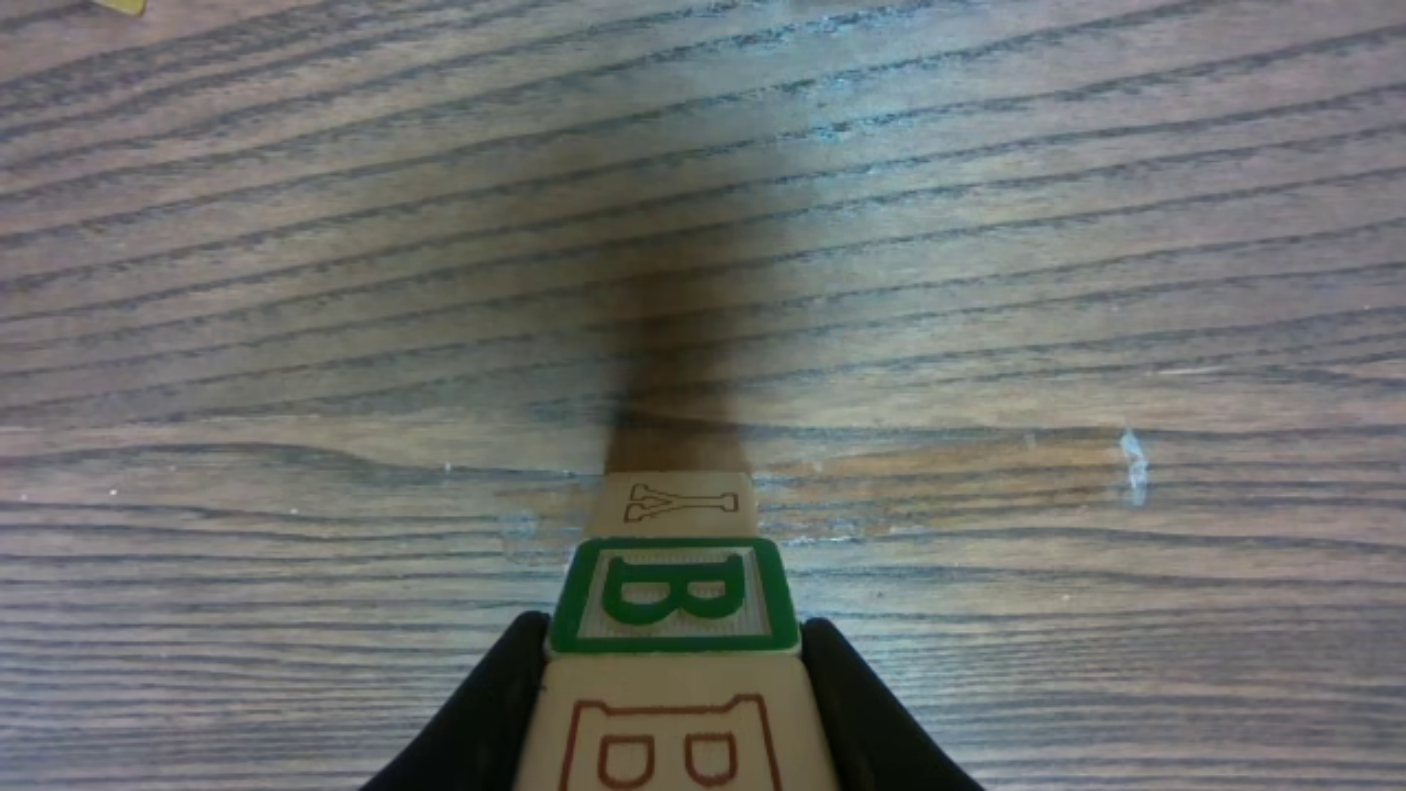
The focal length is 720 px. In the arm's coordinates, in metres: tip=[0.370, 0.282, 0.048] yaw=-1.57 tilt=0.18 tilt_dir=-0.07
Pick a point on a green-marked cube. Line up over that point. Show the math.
Green-marked cube: pixel (662, 594)
Going straight down, the gripper lands at: (693, 501)
Error right in the image ≈ -0.004 m
Error up in the image ≈ 0.010 m (measured in the arm's xy plane; from this camera angle, the point appears below the landing spot)
Image right, in the arm's axes = (cos(yaw), sin(yaw)) = (cos(-1.57), sin(-1.57)) = (0.001, -1.000)
Image up, in the arm's axes = (-sin(yaw), cos(yaw)) = (1.000, 0.001)
Move = error right * image right + error up * image up = -0.004 * (0.001, -1.000) + 0.010 * (1.000, 0.001) = (0.010, 0.004) m
Target = tip + move = (0.370, 0.282) + (0.010, 0.004) = (0.380, 0.286) m
Length of the move = sqrt(0.010^2 + 0.004^2) = 0.011 m
Lined up already (within 0.02 m)? 0.011 < 0.02, so yes
